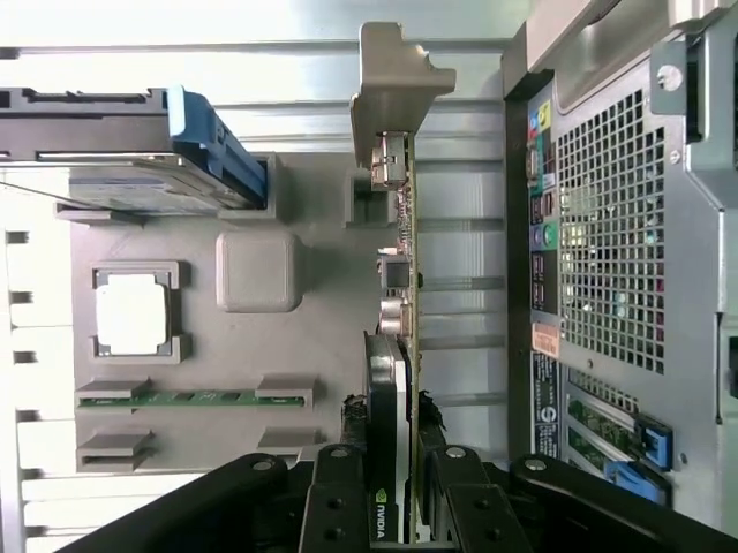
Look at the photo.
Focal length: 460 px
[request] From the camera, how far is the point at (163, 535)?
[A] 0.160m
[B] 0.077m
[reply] [B] 0.077m
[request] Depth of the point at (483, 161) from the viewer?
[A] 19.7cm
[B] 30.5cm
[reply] [B] 30.5cm
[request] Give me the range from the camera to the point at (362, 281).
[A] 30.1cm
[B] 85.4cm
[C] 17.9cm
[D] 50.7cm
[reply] [A] 30.1cm
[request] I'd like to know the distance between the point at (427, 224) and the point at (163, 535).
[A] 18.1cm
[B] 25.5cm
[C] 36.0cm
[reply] [B] 25.5cm
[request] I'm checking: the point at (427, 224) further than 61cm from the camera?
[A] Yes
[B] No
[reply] [B] No
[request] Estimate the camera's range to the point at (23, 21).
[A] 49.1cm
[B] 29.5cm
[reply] [B] 29.5cm
